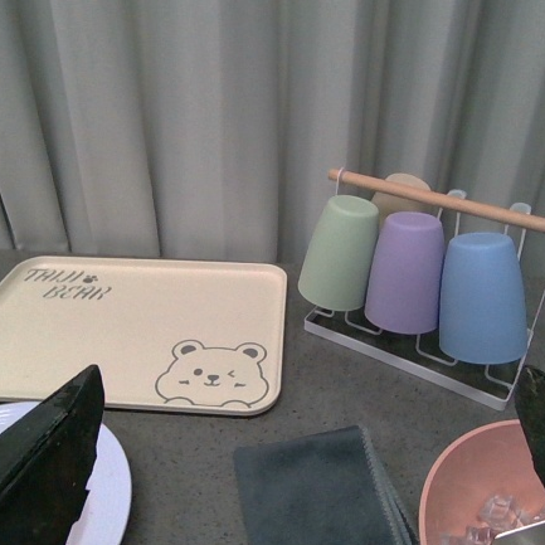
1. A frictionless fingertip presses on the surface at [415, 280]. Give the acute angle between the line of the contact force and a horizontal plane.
around 11 degrees
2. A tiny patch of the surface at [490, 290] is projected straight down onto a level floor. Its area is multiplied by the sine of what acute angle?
around 18 degrees
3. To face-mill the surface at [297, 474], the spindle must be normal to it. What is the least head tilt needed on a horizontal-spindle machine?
around 85 degrees
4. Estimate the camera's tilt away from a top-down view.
around 59 degrees
